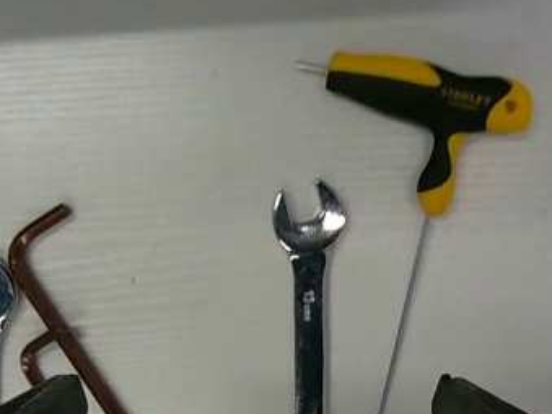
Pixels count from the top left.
**Would the centre of the photo get closer to the yellow-black T-handle driver if the yellow-black T-handle driver were nudged slightly rightward?**
No

**Panning which way, right or left, would be sensible if you want the yellow-black T-handle driver centred in the shot?**
Right

